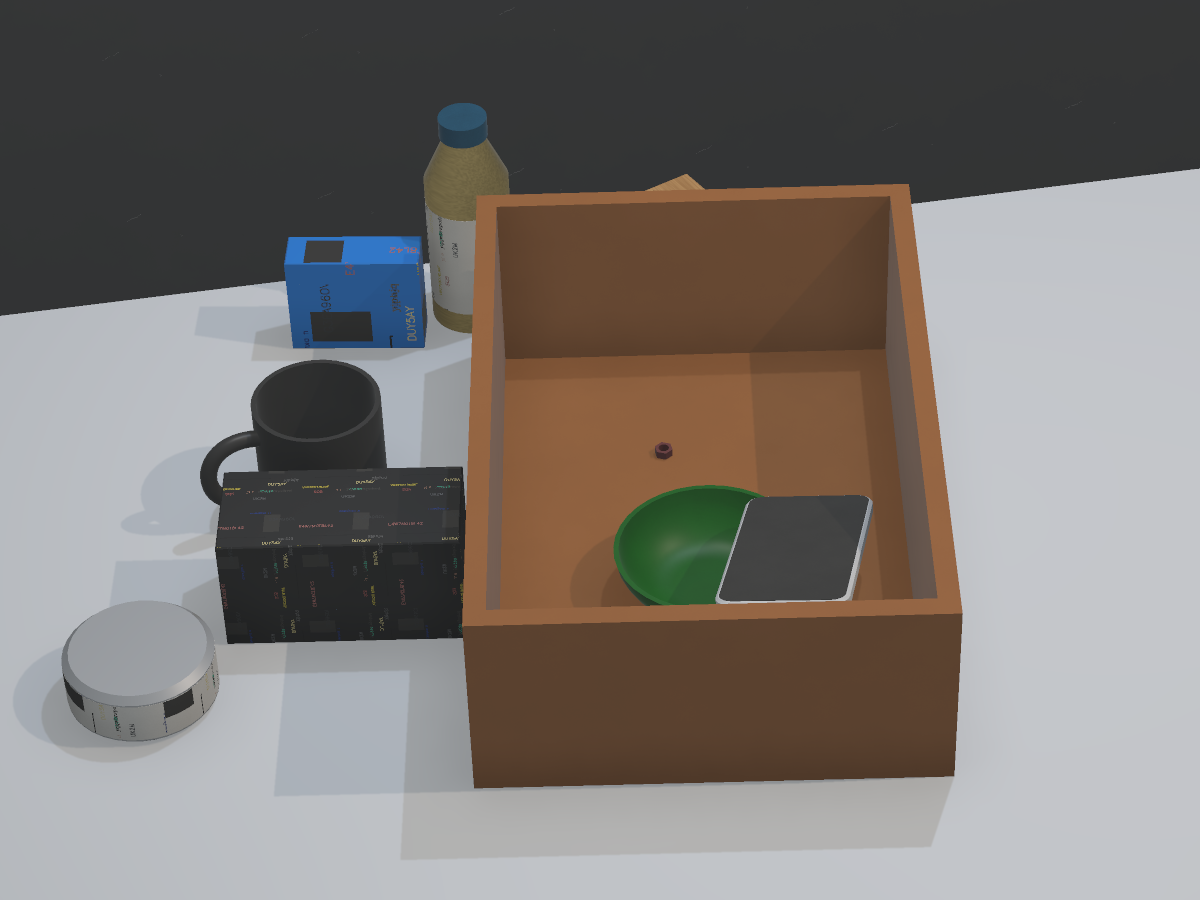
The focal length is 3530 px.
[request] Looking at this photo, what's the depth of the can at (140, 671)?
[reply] About 6.4 ft
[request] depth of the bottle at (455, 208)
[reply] About 7.1 ft
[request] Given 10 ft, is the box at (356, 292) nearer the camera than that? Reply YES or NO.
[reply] YES
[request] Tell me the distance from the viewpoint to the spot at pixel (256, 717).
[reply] About 6.4 ft
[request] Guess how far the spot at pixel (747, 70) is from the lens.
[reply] About 8.6 ft
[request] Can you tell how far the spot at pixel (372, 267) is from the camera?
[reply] About 7.1 ft
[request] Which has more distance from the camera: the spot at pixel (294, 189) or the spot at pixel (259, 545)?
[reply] The spot at pixel (294, 189)
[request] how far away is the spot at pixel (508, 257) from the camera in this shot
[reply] About 7.0 ft
